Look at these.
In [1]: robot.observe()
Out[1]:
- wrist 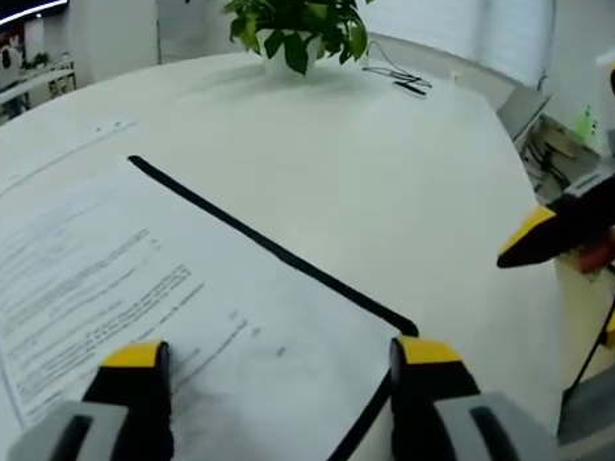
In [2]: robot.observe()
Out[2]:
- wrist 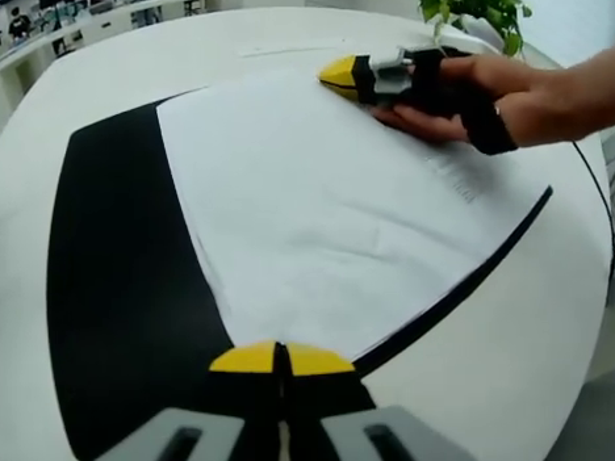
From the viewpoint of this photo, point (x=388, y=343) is 13.2 centimeters away.
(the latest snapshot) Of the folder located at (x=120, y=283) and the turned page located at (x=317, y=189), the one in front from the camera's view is the folder.
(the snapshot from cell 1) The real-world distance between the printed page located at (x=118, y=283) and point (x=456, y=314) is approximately 21.2 centimeters.
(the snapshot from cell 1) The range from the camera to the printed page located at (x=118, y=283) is 13.4 centimeters.
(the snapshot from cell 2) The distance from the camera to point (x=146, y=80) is 30.0 centimeters.
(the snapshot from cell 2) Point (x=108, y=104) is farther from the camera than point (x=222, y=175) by 6.9 centimeters.
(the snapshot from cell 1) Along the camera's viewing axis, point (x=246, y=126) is 34.5 centimeters out.
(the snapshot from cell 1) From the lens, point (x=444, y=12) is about 137.5 centimeters away.
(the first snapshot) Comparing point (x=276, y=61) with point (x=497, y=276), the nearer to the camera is point (x=497, y=276).
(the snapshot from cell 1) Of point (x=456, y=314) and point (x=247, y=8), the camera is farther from point (x=247, y=8).
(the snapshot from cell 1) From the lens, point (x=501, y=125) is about 64.4 centimeters away.
